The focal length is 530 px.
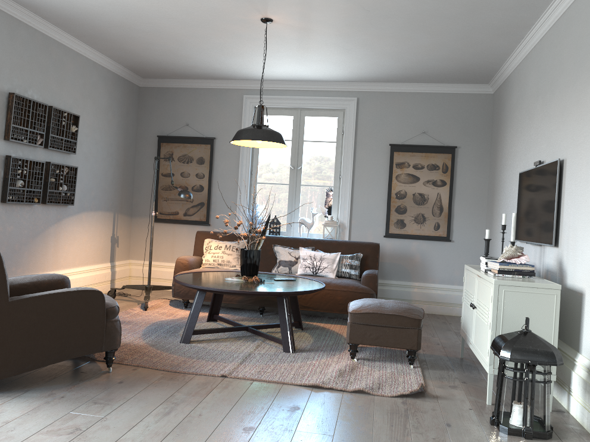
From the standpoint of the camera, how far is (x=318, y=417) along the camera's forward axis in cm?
283

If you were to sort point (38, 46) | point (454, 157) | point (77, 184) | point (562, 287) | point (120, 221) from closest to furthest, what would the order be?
point (562, 287), point (38, 46), point (77, 184), point (454, 157), point (120, 221)

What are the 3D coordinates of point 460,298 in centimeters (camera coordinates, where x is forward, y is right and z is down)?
(625, 195, 92)

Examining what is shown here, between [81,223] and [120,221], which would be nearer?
[81,223]

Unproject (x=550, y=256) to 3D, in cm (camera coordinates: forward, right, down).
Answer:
(381, 184, 25)

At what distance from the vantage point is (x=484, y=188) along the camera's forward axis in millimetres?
6249

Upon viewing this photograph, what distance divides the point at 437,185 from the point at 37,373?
15.3 feet

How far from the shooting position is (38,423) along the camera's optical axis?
2.53 m

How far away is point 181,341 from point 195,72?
11.7ft

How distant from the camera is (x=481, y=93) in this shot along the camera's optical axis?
626 cm

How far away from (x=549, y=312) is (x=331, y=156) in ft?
12.6

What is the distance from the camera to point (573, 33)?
361cm

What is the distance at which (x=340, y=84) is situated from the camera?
6.47 m

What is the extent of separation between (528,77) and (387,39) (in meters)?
1.30

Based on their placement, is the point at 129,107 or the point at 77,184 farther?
the point at 129,107

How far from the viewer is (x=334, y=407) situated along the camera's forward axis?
2990 millimetres

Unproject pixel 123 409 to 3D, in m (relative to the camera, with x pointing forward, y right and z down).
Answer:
(2.77, -0.90, 0.99)

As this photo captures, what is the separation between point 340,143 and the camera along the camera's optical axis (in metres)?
6.57

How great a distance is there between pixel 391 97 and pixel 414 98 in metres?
0.27

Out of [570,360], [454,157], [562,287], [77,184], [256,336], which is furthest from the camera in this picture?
[454,157]

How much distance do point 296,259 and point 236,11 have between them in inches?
103

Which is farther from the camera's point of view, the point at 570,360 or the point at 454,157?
the point at 454,157

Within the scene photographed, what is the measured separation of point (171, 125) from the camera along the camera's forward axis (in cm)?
688
